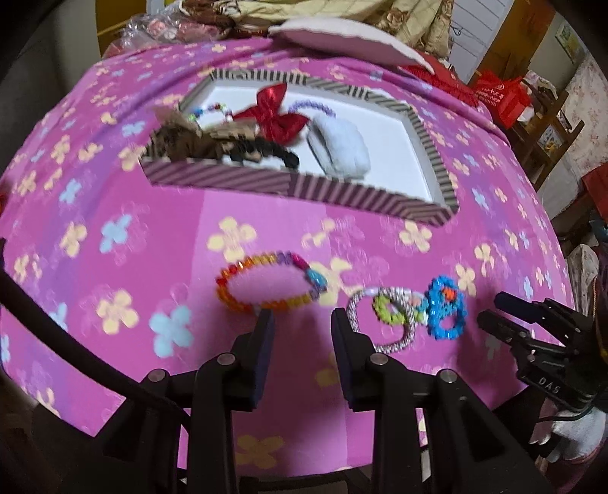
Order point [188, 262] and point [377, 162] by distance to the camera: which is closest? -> point [188, 262]
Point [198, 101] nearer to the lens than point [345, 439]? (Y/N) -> N
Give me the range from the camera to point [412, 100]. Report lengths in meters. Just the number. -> 0.417
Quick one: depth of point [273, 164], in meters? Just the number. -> 0.232
